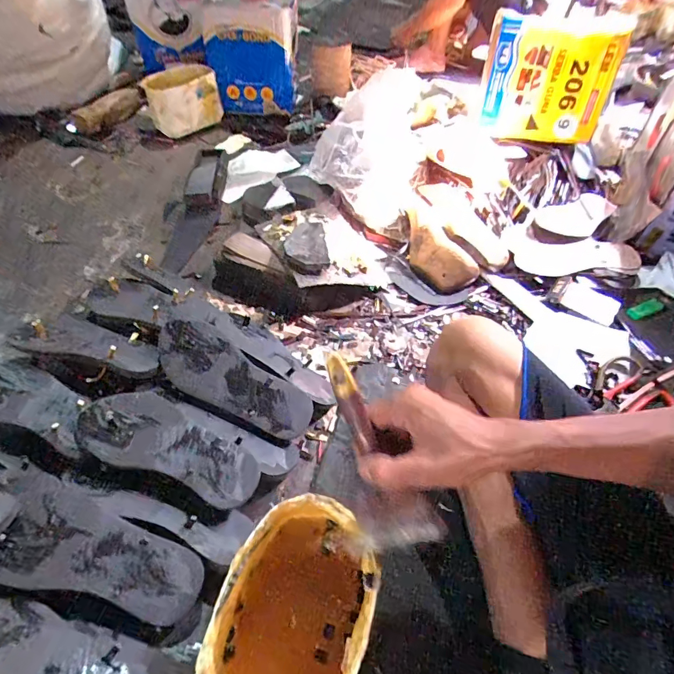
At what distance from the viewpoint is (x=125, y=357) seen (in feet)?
1.956

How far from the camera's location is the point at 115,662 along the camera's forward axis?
396 mm

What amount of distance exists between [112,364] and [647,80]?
1512 mm

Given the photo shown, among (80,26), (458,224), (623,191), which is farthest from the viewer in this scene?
(80,26)

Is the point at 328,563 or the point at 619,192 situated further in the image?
the point at 619,192

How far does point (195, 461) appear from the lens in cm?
51.2

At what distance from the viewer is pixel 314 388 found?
1.977 feet

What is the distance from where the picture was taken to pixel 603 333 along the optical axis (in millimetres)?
689

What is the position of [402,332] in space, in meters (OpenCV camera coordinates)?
(0.112, -0.007, 0.711)

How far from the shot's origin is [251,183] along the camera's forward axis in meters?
1.034

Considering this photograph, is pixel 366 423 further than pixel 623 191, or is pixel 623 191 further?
pixel 623 191

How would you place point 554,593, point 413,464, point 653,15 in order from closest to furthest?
point 413,464
point 554,593
point 653,15

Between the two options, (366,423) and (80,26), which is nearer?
(366,423)

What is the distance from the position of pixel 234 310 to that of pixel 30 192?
0.638 metres

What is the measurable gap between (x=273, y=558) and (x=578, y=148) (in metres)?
1.024

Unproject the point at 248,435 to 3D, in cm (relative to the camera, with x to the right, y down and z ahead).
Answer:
(-11.7, 13.0, 55.0)

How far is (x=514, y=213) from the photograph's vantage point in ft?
2.687

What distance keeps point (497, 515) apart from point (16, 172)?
49.32 inches

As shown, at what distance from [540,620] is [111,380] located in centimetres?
57.3

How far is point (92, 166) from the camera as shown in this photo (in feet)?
3.654

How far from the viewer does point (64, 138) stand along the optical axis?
44.05 inches

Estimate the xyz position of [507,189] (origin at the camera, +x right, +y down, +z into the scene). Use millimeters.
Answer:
(335, -289, 820)

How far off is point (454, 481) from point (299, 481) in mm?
276
